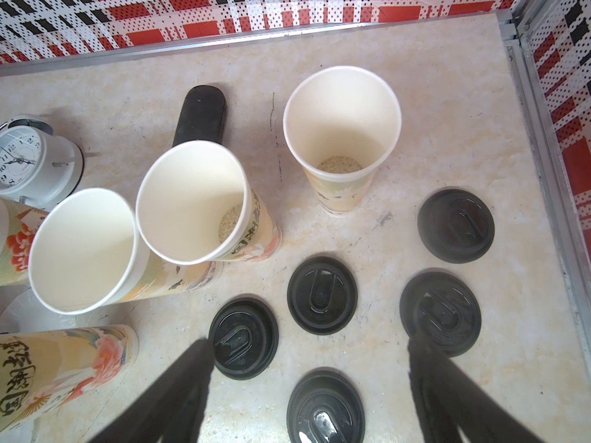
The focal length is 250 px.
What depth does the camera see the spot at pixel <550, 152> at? Somewhere near 348 millimetres.
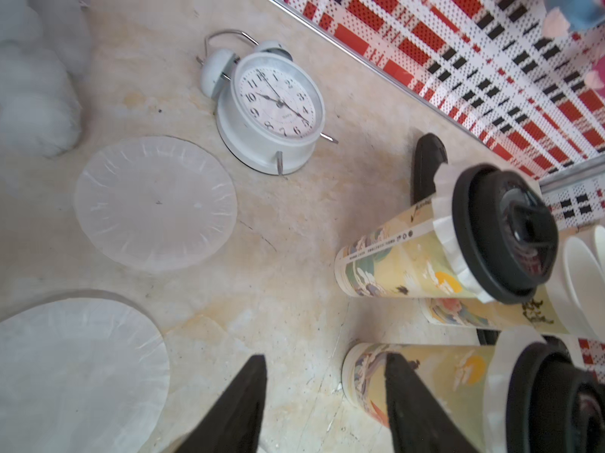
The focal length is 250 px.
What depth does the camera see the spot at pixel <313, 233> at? Somewhere near 300 millimetres.
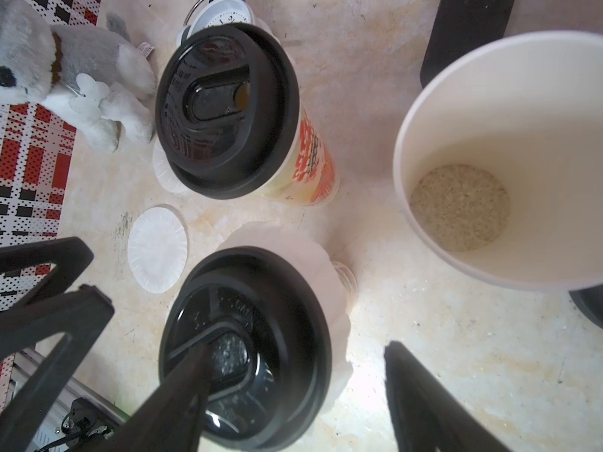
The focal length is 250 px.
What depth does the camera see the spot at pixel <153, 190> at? Somewhere near 396 millimetres.
